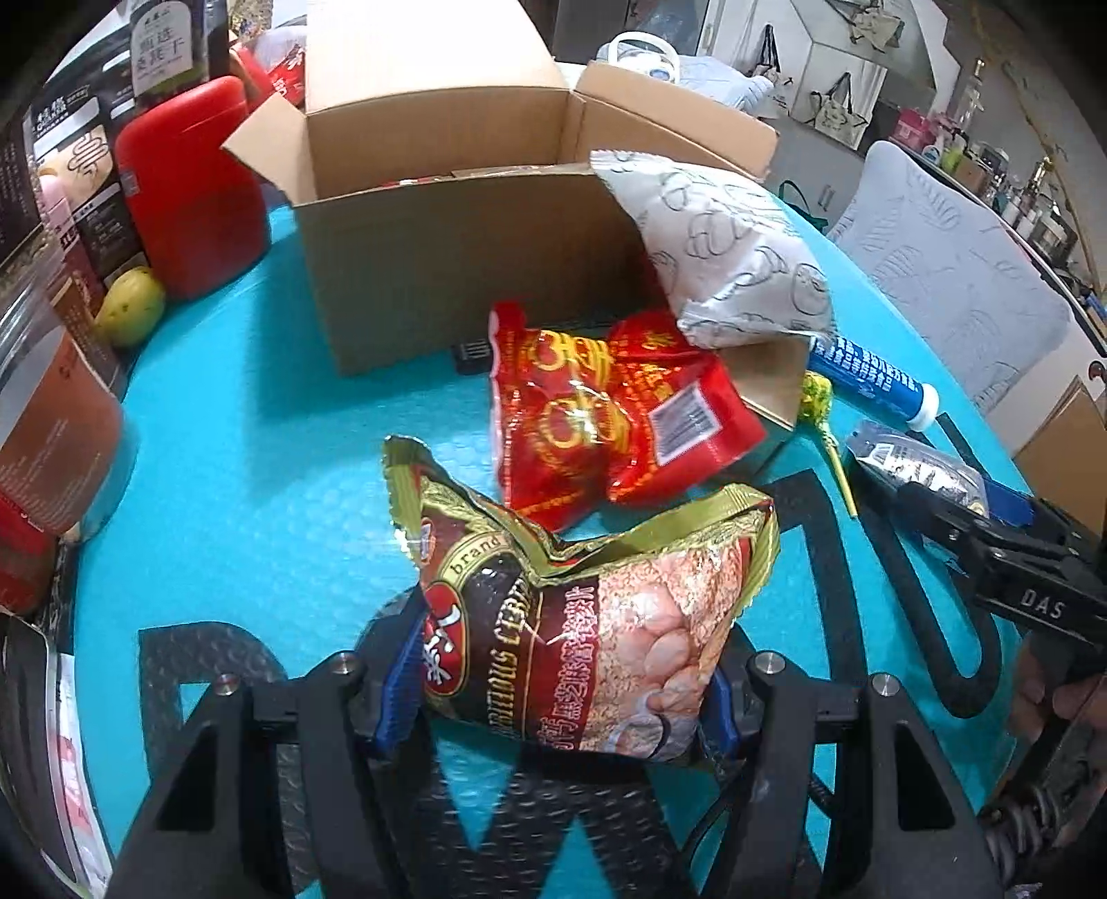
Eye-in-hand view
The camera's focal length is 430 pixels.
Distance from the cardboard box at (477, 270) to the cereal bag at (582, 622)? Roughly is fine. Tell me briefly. Just about 14 centimetres.
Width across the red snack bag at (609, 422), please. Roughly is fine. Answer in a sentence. It measures about 8 centimetres.
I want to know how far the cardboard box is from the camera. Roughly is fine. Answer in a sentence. Its depth is about 16 centimetres.
